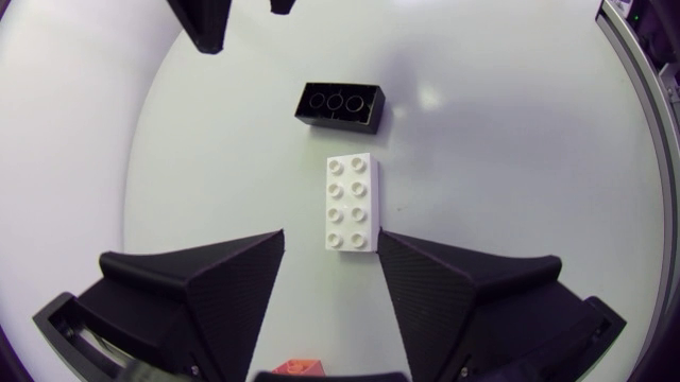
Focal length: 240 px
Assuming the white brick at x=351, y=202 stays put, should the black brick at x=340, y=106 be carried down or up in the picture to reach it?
down
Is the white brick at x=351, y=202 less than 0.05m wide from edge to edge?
yes
